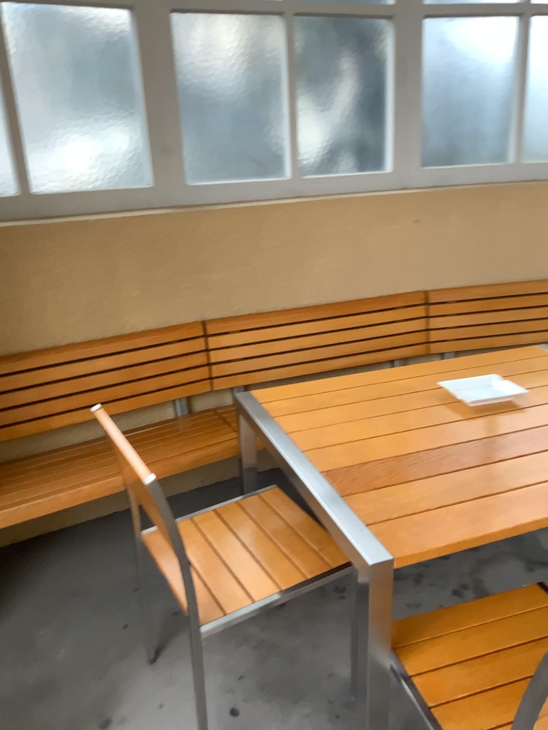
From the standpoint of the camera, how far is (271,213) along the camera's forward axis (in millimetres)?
2578

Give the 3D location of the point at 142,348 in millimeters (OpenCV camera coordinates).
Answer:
(-525, -37, 2432)

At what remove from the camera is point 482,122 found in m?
2.89

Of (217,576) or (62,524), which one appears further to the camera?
(62,524)

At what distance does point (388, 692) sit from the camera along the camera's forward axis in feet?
3.90

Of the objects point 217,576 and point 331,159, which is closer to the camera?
point 217,576

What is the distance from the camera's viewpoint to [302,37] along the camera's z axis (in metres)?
2.58

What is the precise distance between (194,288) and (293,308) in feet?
1.55

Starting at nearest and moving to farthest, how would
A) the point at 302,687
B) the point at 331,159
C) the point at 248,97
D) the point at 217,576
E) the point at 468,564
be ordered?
the point at 217,576 < the point at 302,687 < the point at 468,564 < the point at 248,97 < the point at 331,159

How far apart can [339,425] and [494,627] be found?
600mm

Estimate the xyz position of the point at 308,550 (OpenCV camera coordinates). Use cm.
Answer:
(9, 50, 157)

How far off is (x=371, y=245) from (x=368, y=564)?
192cm

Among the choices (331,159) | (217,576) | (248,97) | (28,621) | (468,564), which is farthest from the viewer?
(331,159)

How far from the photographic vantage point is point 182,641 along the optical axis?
1.89m

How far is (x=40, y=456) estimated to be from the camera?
7.64ft

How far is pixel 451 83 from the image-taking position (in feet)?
9.30

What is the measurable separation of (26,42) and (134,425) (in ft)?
4.80

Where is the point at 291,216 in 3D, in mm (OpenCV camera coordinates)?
(80, -609, 2613)

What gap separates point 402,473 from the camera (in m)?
1.39

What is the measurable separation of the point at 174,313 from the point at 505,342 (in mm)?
1606

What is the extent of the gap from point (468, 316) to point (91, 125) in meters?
1.88

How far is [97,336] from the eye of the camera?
239 centimetres
